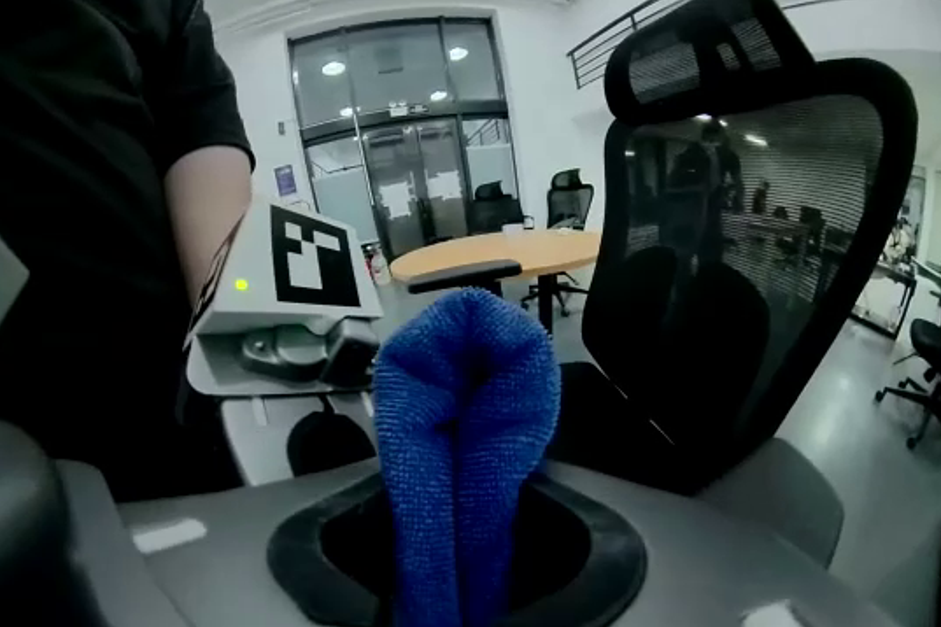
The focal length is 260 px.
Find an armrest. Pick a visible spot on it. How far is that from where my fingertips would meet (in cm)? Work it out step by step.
Where the fingertips would meet: pixel (447, 443), depth ≈ 10.7 cm
Armrest: pixel (468, 275), depth ≈ 53.4 cm
Forward = object depth − fingertip depth = 53.4 − 10.7 = 42.7 cm
Right of the fingertips ≈ 1.8 cm
Down from the fingertips ≈ -14.3 cm
Distance = √(forward² + right² + down²) = √(42.7² + 1.8² + (-14.3)²) = 45.1 cm
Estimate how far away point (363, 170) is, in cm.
385.5
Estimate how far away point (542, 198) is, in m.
4.401
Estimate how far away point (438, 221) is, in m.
4.463
